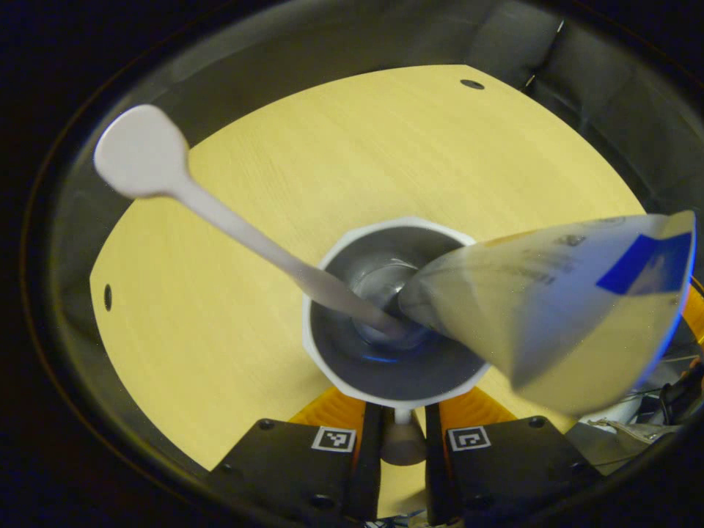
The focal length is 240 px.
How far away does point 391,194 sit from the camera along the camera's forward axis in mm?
236

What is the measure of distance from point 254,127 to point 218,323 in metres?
0.31

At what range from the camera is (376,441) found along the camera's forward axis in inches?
2.49

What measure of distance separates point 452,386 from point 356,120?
339 mm

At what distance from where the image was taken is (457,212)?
0.737ft

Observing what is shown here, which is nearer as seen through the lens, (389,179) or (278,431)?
(278,431)

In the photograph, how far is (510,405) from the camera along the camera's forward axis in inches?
6.64

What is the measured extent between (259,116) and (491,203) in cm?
38.2

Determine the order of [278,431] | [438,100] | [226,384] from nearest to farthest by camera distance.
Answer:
1. [278,431]
2. [226,384]
3. [438,100]

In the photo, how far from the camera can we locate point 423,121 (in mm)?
257

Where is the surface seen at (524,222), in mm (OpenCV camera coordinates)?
(197, -58, 214)

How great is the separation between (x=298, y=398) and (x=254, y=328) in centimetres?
9.3

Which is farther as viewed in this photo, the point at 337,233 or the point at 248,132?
the point at 248,132

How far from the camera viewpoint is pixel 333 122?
268mm

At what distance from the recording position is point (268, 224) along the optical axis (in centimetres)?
24.1

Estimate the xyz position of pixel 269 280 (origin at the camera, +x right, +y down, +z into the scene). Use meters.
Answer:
(-0.085, 0.018, 0.229)

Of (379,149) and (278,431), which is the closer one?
(278,431)

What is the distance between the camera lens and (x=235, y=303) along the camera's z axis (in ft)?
0.74

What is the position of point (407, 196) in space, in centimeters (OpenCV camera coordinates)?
(5.6, -8.1, 23.3)

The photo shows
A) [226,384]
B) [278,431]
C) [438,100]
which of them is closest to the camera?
[278,431]

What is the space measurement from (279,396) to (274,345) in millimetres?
65

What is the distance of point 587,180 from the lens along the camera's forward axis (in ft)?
0.70

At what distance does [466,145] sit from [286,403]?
0.41 metres
